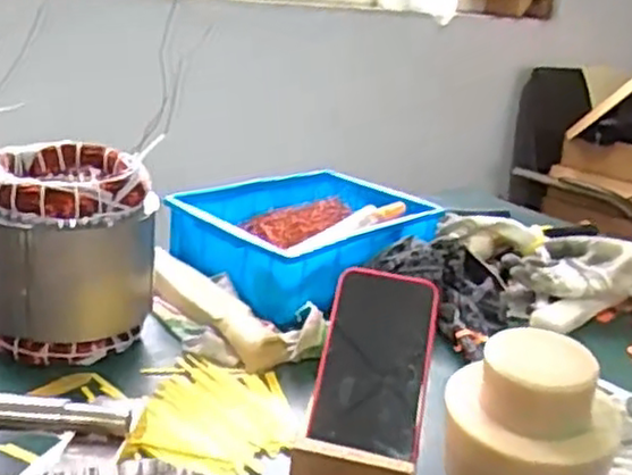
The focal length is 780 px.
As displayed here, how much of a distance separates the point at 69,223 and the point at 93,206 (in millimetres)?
23

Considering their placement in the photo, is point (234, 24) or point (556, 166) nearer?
point (234, 24)

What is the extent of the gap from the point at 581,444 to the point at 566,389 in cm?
3.5

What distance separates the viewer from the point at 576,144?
74.12 inches

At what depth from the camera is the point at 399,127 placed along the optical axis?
1.83 metres

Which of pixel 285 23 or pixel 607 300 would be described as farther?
pixel 285 23

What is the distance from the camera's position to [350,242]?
0.81 m

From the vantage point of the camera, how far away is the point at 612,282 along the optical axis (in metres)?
0.88

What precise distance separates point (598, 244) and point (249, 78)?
0.90 m

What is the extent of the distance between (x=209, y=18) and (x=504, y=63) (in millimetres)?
767

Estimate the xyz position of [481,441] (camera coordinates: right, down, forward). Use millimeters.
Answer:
(106, 131, 504)

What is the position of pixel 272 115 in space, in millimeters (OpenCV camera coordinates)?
(-94, -265, 1698)

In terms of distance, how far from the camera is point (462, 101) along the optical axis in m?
1.89

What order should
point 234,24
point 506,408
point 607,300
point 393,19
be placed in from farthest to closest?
1. point 393,19
2. point 234,24
3. point 607,300
4. point 506,408

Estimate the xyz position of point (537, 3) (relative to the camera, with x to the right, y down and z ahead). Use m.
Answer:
(0.524, -0.553, 1.867)

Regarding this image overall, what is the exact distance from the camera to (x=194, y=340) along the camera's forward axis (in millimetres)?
725

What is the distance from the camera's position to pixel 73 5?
1169 millimetres

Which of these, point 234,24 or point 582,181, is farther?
point 582,181

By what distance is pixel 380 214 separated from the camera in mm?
886

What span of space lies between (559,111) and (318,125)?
0.65 metres

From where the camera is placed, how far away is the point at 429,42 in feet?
5.75

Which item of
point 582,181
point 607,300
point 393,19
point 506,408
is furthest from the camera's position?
point 582,181

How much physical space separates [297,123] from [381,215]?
87.8cm
